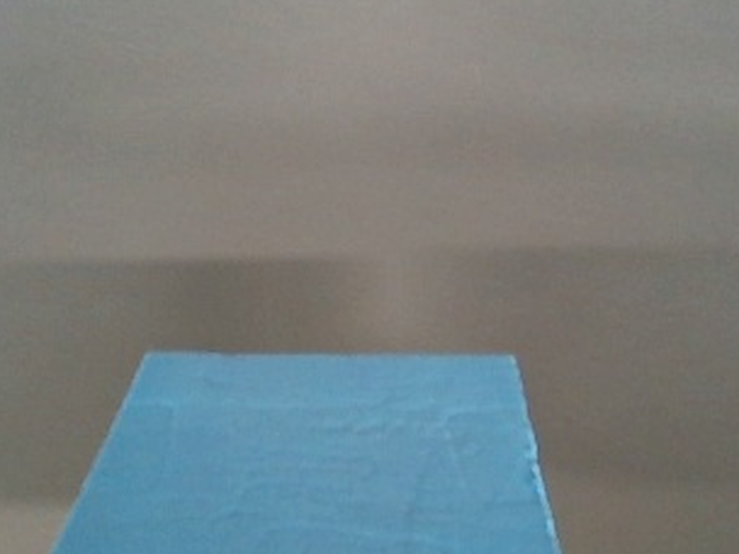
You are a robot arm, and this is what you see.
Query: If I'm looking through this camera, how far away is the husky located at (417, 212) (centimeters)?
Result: No husky in view.
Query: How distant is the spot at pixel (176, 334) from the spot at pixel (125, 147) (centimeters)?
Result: 5.0 cm.
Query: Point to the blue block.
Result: (305, 528)
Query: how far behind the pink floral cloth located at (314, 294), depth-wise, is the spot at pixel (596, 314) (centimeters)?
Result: Not in this picture.
